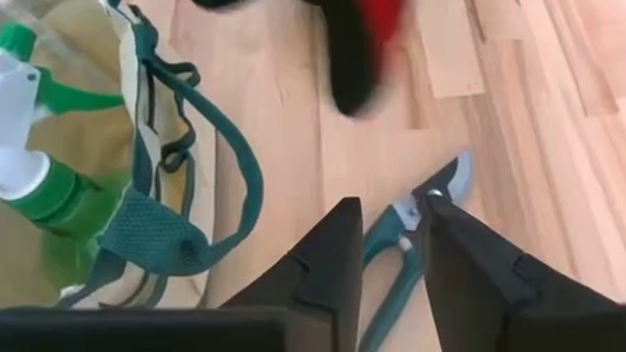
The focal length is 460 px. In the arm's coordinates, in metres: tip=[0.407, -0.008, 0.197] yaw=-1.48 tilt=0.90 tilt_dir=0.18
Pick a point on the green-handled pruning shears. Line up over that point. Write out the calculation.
Green-handled pruning shears: pixel (390, 307)
Where the gripper would land: (401, 334)
Offset right in the picture ≈ -0.007 m
Offset up in the picture ≈ 0.014 m
Picture right, in the arm's axes = (cos(yaw), sin(yaw)) = (cos(-1.48), sin(-1.48)) = (0.091, -0.996)
Picture up, in the arm's axes = (-sin(yaw), cos(yaw)) = (0.996, 0.091)
Move = offset right × picture right + offset up × picture up = -0.007 × (0.091, -0.996) + 0.014 × (0.996, 0.091) = (0.013, 0.008) m
Goal = tip + move = (0.407, -0.008) + (0.013, 0.008) = (0.420, 0.000) m
Distance to move = √(0.013² + 0.008²) = 0.015 m
Lined up already (within 0.02 m)? 0.015 < 0.02, so yes
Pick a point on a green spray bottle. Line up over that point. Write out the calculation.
Green spray bottle: pixel (10, 163)
Where the gripper would land: (401, 334)
Offset right in the picture ≈ -0.172 m
Offset up in the picture ≈ 0.053 m
Picture right, in the arm's axes = (cos(yaw), sin(yaw)) = (cos(-1.48), sin(-1.48)) = (0.091, -0.996)
Picture up, in the arm's axes = (-sin(yaw), cos(yaw)) = (0.996, 0.091)
Move = offset right × picture right + offset up × picture up = -0.172 × (0.091, -0.996) + 0.053 × (0.996, 0.091) = (0.037, 0.176) m
Goal = tip + move = (0.407, -0.008) + (0.037, 0.176) = (0.444, 0.168) m
Distance to move = √(0.037² + 0.176²) = 0.180 m
Lined up already (within 0.02 m)? 0.180 ≥ 0.02, so no
